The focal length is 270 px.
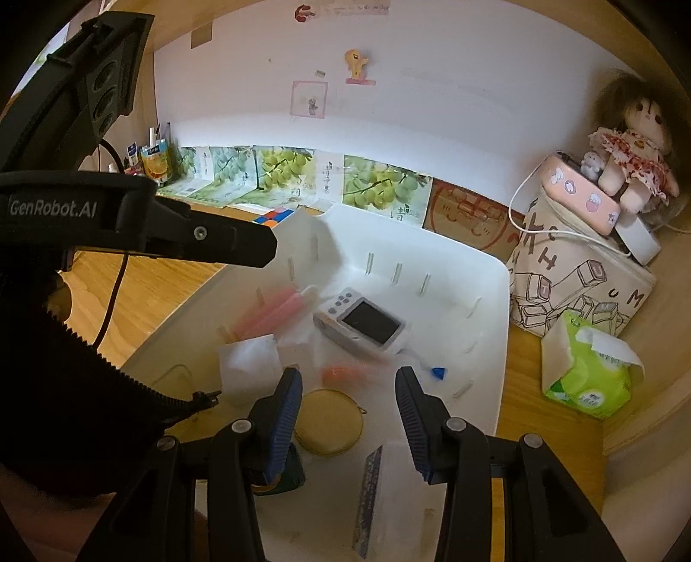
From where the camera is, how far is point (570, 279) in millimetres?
232

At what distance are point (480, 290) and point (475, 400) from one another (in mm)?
140

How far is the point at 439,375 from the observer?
0.835 ft

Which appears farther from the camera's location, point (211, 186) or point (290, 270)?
point (211, 186)

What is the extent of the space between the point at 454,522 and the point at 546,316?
334mm

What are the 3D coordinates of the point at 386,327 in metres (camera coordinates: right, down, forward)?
(0.037, 0.022, 0.264)

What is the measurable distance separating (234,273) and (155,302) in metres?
0.172

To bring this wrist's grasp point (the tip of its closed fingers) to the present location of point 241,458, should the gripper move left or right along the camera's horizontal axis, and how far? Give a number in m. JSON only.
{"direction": "left", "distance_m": 0.033}

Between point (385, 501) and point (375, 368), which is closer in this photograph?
point (385, 501)

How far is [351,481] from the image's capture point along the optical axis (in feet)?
0.595

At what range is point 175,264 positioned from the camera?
34.6 cm

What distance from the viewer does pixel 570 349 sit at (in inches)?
8.46

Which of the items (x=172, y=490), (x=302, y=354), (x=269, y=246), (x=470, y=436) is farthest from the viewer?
(x=302, y=354)

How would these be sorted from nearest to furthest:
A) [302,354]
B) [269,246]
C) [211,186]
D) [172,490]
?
[172,490] < [269,246] < [302,354] < [211,186]

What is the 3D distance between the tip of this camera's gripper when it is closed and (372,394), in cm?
12.2

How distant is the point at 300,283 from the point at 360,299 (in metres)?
0.089

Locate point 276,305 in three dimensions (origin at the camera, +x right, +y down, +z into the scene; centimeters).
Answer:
(-7.8, 0.0, 27.6)

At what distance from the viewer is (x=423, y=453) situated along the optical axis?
0.070 metres

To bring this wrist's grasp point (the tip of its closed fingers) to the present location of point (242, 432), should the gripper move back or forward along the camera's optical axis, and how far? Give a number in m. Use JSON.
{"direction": "back", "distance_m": 0.056}

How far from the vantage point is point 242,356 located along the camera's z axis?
0.221 meters

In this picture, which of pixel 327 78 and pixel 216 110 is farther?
pixel 216 110

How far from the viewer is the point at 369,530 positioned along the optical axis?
11.6 cm

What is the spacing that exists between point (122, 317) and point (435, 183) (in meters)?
0.509

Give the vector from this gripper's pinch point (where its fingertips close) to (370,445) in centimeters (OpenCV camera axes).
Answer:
(1.6, 8.3, 7.6)

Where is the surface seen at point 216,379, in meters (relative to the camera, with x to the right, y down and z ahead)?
(-0.132, 0.073, 0.235)

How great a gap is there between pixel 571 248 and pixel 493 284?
0.107 meters

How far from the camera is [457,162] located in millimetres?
341
